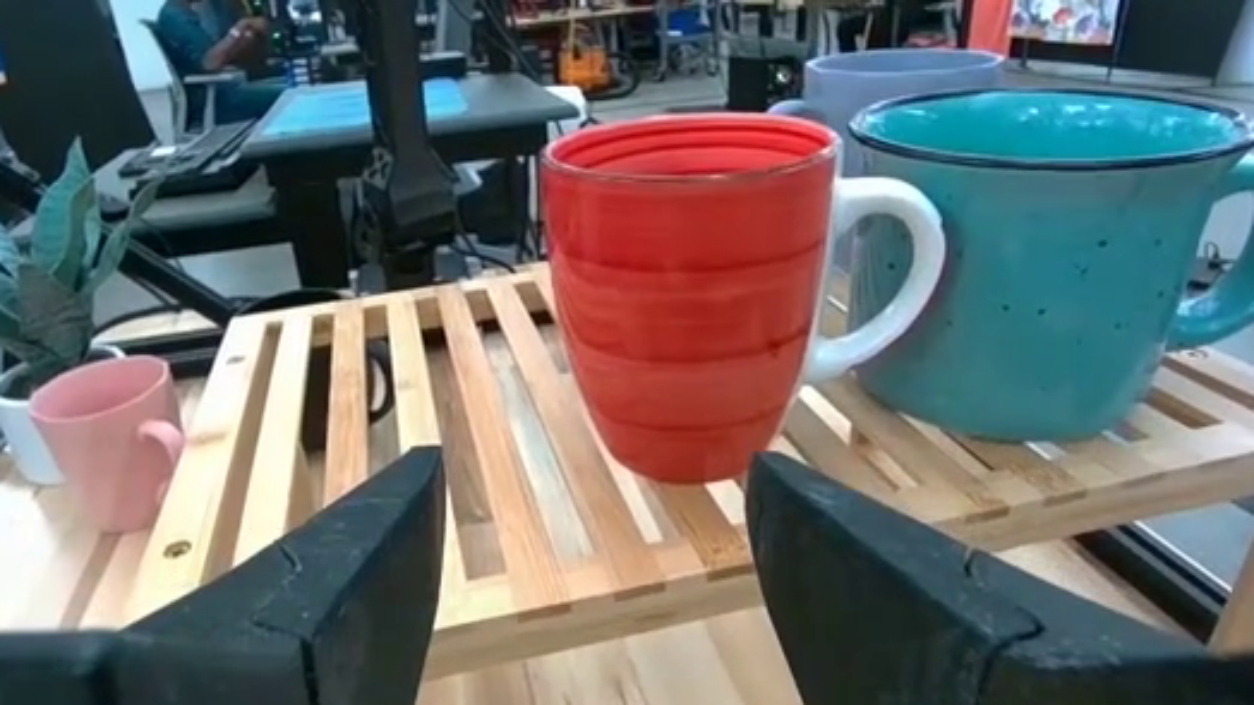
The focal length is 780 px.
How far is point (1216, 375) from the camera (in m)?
0.29
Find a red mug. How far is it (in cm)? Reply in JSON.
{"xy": [686, 300], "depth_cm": 21.8}
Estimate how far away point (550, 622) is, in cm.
22.6
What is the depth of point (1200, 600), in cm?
40.4
